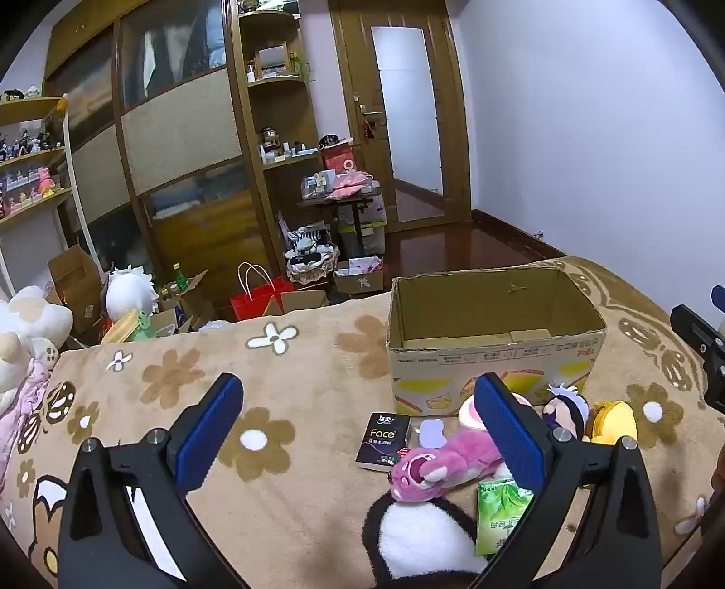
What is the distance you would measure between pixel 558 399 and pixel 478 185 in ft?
7.128

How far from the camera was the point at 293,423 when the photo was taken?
32.1cm

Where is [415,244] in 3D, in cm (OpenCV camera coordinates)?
(39.5, -36.2, 192.1)

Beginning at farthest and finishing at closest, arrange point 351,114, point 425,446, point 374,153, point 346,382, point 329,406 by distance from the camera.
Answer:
1. point 374,153
2. point 351,114
3. point 346,382
4. point 329,406
5. point 425,446

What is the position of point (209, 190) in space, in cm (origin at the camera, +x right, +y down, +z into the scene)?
(-78.6, -55.6, 124.4)

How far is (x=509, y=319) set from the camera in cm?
37.2

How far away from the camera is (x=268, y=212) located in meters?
1.276

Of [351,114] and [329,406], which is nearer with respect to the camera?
[329,406]

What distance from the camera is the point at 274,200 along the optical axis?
1.352 m

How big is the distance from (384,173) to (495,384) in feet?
6.628

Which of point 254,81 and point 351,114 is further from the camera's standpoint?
point 351,114

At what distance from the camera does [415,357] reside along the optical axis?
0.814ft

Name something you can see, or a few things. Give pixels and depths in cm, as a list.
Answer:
- red bag [254, 298]: 97.2 cm
- black tissue pack [385, 439]: 26.2 cm
- pink plush bear [447, 466]: 18.6 cm
- open cardboard box [493, 335]: 38.9 cm
- green tissue pack [500, 512]: 15.7 cm
- white plush [129, 292]: 77.3 cm

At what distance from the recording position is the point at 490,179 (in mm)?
1820

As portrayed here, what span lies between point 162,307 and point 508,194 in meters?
2.155

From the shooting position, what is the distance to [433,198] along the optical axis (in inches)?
82.98

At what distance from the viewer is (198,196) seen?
1.245 m

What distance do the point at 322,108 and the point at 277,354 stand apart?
5.757ft
